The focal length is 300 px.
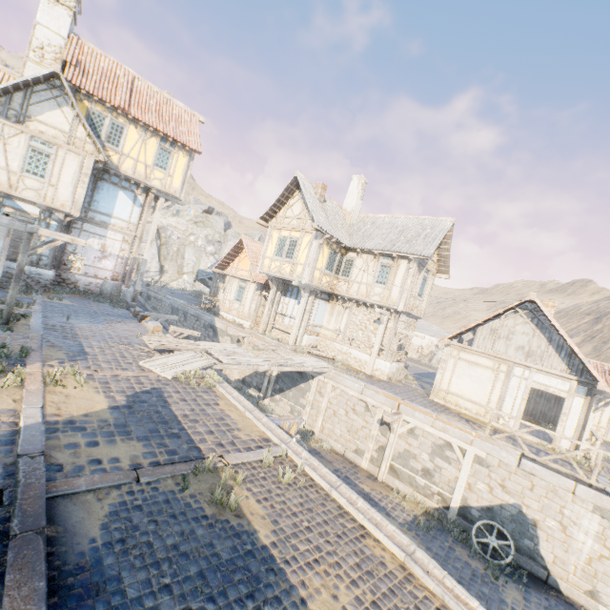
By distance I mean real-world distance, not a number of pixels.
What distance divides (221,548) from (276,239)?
55.2 feet

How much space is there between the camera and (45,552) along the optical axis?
2.98 m

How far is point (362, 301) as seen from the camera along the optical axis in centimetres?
1836

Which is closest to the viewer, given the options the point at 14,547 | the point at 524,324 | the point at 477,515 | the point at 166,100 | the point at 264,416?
the point at 14,547

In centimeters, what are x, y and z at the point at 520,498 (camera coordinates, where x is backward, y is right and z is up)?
(-1018, 721, -644)

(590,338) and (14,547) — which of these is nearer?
(14,547)

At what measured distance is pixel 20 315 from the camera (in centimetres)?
979

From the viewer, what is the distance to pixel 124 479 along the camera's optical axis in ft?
14.0

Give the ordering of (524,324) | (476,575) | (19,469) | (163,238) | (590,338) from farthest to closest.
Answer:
1. (590,338)
2. (163,238)
3. (524,324)
4. (476,575)
5. (19,469)

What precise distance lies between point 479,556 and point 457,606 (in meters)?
8.22

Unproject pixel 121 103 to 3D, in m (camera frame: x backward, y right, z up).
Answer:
(-15.84, -9.53, 10.47)

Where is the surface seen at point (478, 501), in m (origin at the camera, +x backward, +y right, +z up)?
(-10.84, 6.18, -6.99)

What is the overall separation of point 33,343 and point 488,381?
17056 mm

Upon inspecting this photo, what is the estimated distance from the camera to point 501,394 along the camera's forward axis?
45.4ft

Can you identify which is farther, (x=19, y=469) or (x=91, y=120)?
(x=91, y=120)

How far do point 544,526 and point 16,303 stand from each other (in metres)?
19.3

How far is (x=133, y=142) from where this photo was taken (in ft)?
54.8

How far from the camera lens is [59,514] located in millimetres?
3516

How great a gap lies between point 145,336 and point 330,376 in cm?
846

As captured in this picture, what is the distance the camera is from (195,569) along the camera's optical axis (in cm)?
333

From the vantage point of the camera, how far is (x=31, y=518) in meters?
3.27

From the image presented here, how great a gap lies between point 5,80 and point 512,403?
28.5 m

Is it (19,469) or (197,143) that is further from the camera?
(197,143)
